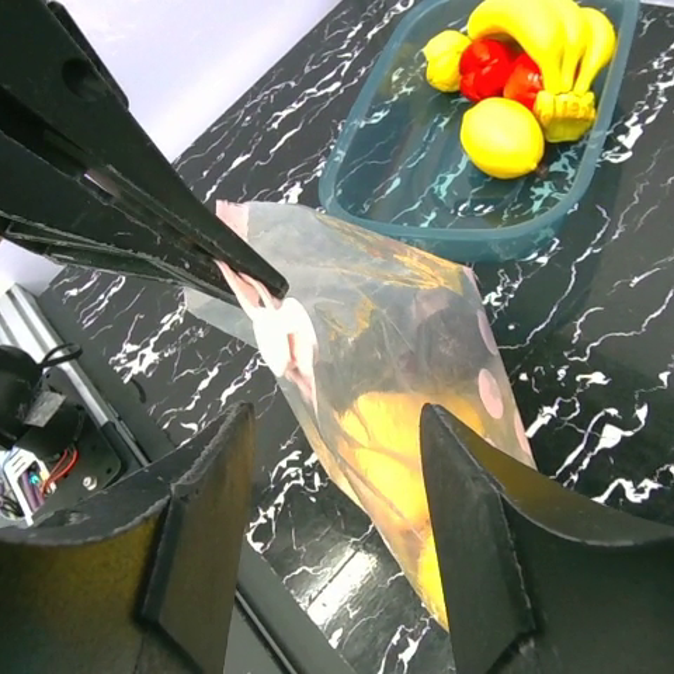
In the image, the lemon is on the right.
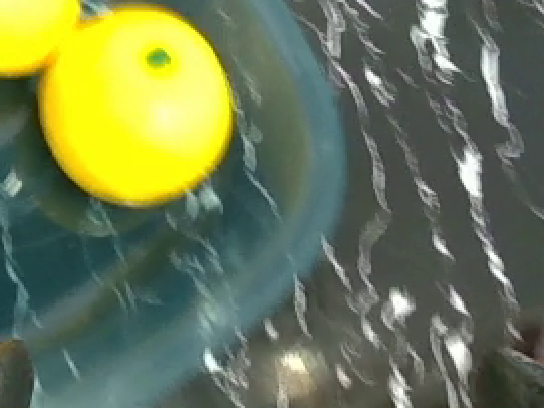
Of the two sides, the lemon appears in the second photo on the left.
